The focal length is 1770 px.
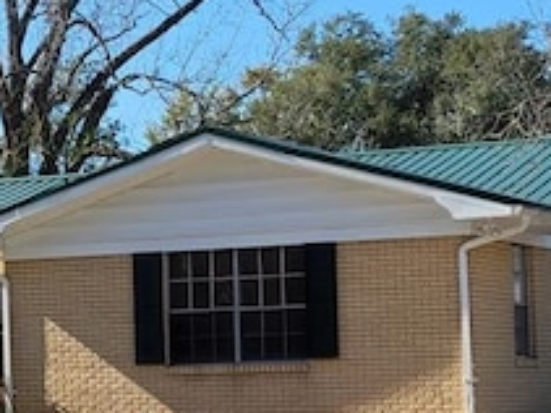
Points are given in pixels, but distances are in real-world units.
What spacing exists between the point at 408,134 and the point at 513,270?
27067mm

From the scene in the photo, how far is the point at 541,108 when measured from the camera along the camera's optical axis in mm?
17999

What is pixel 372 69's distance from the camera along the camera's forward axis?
5106cm

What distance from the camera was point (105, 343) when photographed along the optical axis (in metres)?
22.7

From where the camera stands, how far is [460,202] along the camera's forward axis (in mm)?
20299

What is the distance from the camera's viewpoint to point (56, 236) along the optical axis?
22912 mm

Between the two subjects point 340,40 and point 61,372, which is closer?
point 61,372

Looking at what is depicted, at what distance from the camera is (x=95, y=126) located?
146ft

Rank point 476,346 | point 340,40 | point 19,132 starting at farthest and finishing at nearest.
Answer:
point 340,40 > point 19,132 > point 476,346

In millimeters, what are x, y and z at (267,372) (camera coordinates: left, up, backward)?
(97, -2045, -21810)

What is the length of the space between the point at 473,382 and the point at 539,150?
419cm

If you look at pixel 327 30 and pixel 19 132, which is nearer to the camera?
pixel 19 132

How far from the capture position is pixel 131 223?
22457 millimetres

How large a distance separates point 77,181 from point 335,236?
139 inches

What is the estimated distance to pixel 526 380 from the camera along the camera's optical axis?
72.6 ft

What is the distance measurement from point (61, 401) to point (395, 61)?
1149 inches

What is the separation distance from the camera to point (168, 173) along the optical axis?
2221 cm

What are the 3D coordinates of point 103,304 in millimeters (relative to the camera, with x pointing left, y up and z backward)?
(2220, -1260, -22711)

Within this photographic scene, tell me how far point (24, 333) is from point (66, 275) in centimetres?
101

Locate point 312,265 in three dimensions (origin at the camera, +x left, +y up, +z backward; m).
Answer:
(-0.44, -0.71, -21.54)

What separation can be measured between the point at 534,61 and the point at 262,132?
809 inches

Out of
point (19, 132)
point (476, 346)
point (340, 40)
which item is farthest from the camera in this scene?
point (340, 40)

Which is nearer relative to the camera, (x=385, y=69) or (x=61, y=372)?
(x=61, y=372)
